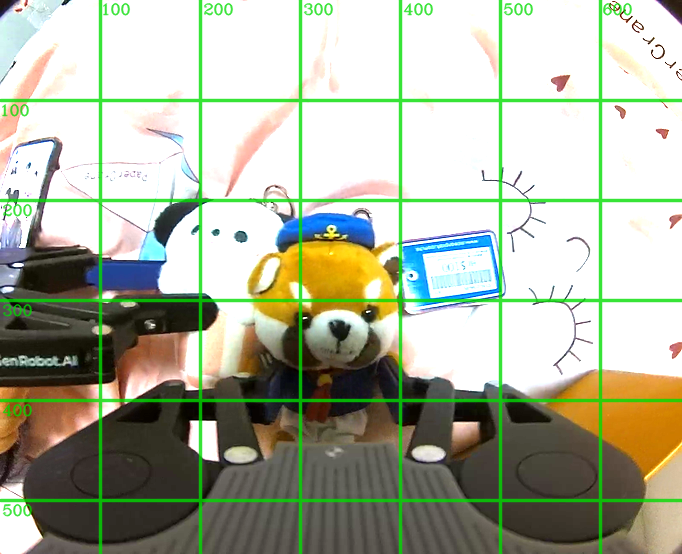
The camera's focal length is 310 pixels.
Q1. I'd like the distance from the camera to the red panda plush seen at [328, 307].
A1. 11.4 cm

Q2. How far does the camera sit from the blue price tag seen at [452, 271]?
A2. 17.1 cm

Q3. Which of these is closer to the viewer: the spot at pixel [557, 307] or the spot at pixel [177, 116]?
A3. the spot at pixel [557, 307]

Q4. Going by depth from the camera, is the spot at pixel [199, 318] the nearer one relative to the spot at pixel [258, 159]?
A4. yes

